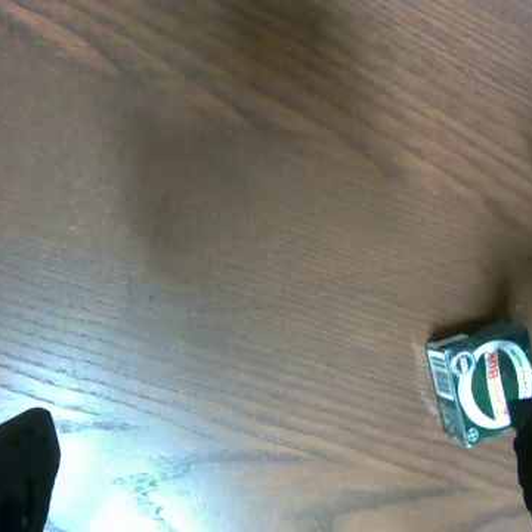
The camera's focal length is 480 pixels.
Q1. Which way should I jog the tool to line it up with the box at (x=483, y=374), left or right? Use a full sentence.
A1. With the gripper as reference, the box at (x=483, y=374) sits to the right.

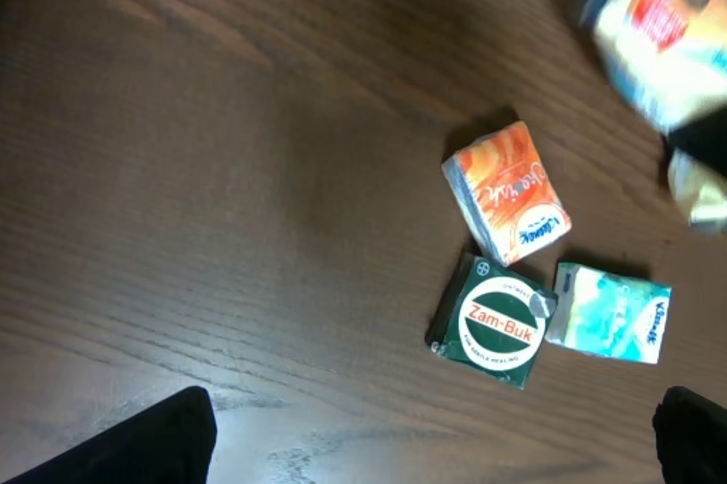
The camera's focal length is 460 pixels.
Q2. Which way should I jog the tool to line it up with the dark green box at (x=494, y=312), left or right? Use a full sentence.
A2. With the gripper as reference, the dark green box at (x=494, y=312) sits to the right.

